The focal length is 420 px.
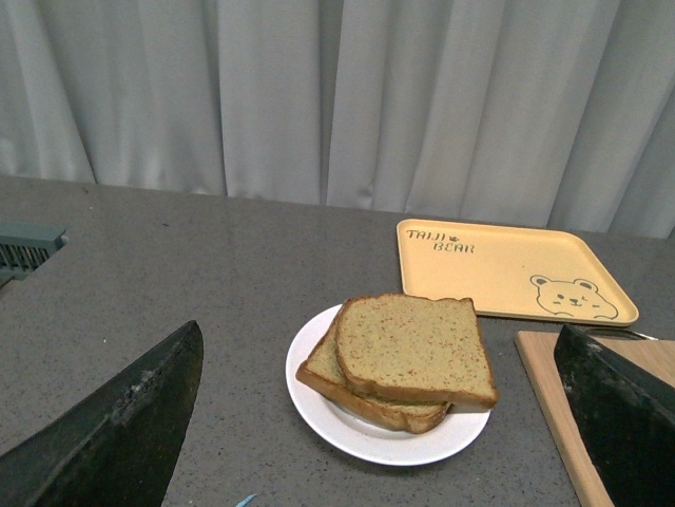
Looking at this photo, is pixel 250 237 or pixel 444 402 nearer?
pixel 444 402

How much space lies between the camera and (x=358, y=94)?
2.129ft

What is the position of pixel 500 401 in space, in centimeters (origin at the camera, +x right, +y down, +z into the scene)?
(16.6, 14.4, 42.6)

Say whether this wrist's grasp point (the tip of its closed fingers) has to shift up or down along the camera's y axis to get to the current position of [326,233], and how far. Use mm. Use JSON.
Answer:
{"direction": "up", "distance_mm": 61}

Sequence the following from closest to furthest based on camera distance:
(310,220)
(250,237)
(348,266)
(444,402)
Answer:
(444,402) < (348,266) < (250,237) < (310,220)

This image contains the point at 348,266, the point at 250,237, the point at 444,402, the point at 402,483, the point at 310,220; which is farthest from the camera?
the point at 310,220

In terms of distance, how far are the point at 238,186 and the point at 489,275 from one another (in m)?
0.457

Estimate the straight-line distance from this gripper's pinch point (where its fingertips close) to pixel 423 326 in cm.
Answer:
31.7

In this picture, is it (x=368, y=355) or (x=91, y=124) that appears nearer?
(x=368, y=355)

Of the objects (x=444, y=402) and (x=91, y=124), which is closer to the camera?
(x=444, y=402)

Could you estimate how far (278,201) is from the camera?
0.776 metres

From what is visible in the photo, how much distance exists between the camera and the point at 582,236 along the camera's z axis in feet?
2.441

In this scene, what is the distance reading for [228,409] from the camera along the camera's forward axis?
40.1 cm

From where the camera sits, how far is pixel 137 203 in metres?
0.741

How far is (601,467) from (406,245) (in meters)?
0.592

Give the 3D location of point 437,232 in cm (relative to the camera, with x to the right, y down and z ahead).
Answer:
(16.9, -4.5, 71.2)

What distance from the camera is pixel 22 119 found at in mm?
738

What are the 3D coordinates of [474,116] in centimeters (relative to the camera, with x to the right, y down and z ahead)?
(21.2, -22.1, 64.9)

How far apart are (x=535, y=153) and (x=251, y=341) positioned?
537 mm

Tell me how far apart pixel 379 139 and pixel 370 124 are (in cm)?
3.6

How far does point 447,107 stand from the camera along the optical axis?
64.3 cm

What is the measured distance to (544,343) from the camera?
19.01 inches

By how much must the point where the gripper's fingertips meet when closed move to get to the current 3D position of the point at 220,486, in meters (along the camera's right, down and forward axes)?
(-0.104, 0.165, 0.236)

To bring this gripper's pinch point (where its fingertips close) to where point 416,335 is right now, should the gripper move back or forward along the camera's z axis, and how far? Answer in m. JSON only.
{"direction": "forward", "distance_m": 0.297}

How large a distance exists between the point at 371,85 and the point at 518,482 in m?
0.546

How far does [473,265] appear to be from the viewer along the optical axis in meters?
0.636

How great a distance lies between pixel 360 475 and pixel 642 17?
2.282 ft
